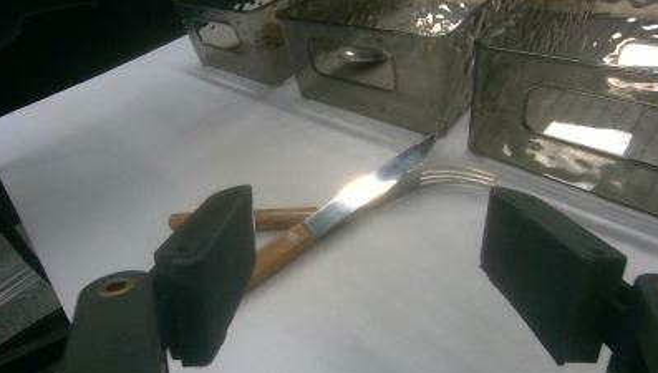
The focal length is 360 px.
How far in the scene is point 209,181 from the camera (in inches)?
10.87

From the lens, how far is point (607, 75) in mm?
157

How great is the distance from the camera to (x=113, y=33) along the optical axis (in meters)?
0.54

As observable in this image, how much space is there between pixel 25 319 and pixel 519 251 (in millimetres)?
1397

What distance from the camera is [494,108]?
8.22 inches

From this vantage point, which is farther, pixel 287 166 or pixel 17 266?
pixel 17 266

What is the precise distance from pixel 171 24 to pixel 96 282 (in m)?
0.62

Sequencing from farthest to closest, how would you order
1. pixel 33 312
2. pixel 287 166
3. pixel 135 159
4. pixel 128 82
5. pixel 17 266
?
pixel 17 266 > pixel 33 312 > pixel 128 82 > pixel 135 159 > pixel 287 166

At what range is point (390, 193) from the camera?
0.718ft

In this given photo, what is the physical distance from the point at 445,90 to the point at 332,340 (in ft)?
0.56

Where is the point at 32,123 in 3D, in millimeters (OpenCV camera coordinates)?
(-335, -71, 410)

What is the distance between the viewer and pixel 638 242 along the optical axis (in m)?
0.18

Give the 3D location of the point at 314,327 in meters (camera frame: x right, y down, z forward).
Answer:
(-0.007, 0.069, 0.177)

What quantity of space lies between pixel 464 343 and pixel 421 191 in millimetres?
97

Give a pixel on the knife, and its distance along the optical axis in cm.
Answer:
[350,204], 21.1 cm

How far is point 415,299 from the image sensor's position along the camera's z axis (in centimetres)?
17.8

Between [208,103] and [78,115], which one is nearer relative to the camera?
[208,103]

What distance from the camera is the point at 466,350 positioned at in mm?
156
